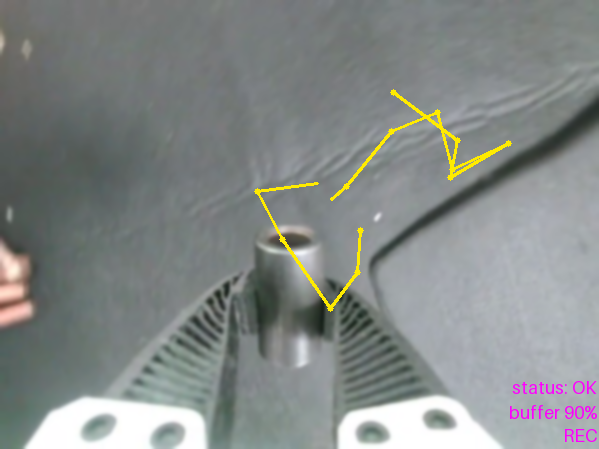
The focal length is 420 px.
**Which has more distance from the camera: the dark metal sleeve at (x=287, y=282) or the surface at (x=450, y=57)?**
surface at (x=450, y=57)

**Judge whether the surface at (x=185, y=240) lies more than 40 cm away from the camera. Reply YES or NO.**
NO

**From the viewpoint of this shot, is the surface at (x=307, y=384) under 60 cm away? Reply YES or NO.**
YES

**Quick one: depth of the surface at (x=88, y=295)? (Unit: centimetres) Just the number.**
28.4

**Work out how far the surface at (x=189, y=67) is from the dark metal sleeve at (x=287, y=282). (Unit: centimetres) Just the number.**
22.0

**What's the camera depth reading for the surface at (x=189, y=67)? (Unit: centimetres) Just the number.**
28.3

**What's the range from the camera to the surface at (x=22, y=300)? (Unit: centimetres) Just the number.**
27.6

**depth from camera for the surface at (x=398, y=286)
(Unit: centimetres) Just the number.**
28.6

